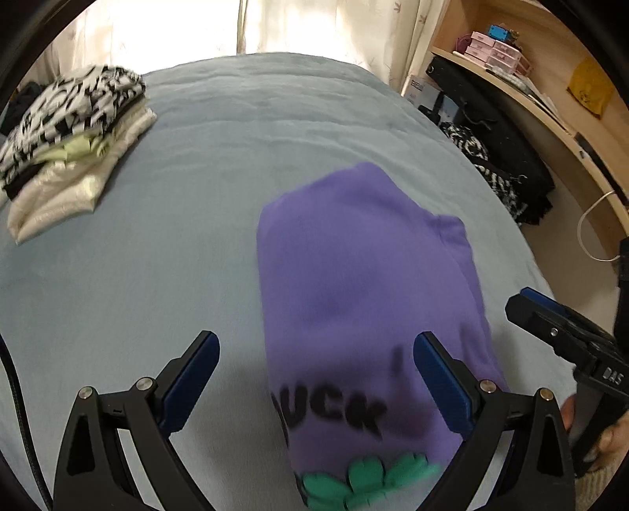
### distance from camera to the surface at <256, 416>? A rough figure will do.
7 in

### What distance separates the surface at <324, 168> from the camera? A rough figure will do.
14 in

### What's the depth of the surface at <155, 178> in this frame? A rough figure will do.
12 in

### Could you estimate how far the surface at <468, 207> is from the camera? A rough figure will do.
15 in

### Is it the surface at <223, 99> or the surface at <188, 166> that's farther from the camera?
the surface at <223, 99>

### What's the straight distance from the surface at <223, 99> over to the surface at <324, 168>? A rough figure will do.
14 in

